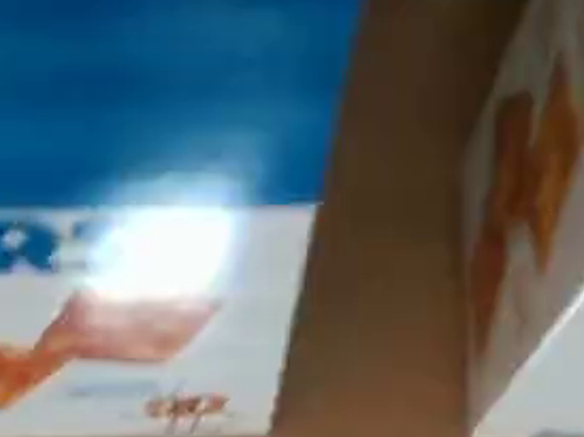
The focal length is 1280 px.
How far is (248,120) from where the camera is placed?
0.16 meters

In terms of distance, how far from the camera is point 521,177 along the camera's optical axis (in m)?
0.26

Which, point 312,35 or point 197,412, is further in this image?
point 197,412

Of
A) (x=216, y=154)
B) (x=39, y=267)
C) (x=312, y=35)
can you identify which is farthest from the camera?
(x=39, y=267)

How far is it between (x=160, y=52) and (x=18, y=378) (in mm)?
120

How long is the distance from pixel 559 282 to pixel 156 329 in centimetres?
7.2

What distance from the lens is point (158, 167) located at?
17.3cm

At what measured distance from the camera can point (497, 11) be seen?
357 mm

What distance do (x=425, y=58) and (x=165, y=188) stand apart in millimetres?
183

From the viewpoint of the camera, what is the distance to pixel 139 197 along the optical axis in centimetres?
18.1

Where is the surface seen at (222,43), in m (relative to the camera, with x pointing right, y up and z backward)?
(-0.008, 0.019, -0.146)

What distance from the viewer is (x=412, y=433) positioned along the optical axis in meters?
0.31

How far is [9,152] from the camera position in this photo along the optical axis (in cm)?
16.8

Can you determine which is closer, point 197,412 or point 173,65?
point 173,65

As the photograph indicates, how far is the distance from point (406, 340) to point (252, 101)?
0.553 ft

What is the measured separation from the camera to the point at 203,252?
19.9 centimetres

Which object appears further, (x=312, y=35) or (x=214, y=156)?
(x=214, y=156)

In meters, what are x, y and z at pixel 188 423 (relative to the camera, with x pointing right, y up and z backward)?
(-0.024, -0.047, -0.290)

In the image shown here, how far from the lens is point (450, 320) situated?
32.0 cm

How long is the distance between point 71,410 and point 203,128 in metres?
0.13

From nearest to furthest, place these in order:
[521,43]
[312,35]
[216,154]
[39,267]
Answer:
[312,35]
[216,154]
[39,267]
[521,43]

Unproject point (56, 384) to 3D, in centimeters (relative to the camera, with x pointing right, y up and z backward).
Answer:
(-4.7, -3.3, -25.6)
